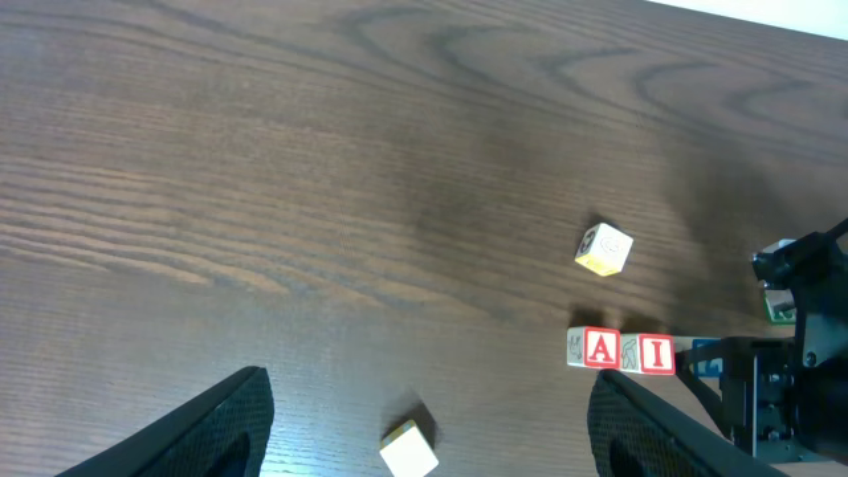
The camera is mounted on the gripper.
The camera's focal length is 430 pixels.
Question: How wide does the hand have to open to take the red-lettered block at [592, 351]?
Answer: I'd estimate 3.9 centimetres.

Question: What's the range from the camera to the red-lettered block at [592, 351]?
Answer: I'd say 32.5 centimetres.

